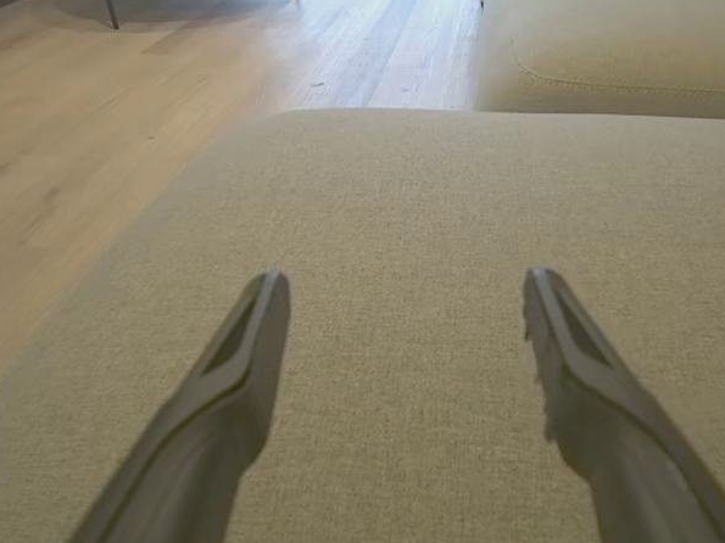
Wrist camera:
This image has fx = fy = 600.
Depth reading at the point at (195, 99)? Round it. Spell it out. one hundred forty-six centimetres
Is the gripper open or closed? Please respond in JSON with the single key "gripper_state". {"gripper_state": "open"}
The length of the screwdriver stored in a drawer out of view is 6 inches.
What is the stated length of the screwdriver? The stated length of the screwdriver is 6 inches.
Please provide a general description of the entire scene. The view looks across a broad, flat surface covered in beige woven fabric, with two grey gripper fingers extending in from the lower part of the image. A second upholstered piece with a visible seam stands at the upper right. A light wooden floor is visible on the left and in the background.
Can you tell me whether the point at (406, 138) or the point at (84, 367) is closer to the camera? the point at (84, 367)
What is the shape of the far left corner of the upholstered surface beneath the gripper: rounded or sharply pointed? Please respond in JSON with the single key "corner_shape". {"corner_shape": "rounded"}
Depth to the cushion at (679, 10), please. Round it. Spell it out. seventy-one centimetres
